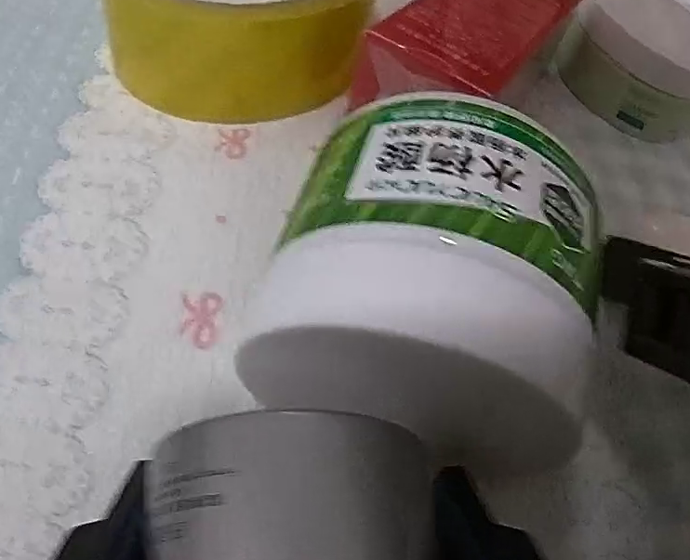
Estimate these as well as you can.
- does the surface at <72, 475> sit further than 5 centimetres away from the lens
- Yep
- What distance is there between the surface at <165, 373> and the surface at <145, 24>?
- About 9.3 centimetres
- Nearer to camera: the surface at <165, 373>, or the surface at <269, 428>?
- The surface at <269, 428>
- Is the surface at <145, 24> in excess of 30 centimetres from the lens?
- Nope
- How much deeper does the surface at <327, 15> sit in the image than the surface at <230, 364>?
- About 2.1 centimetres
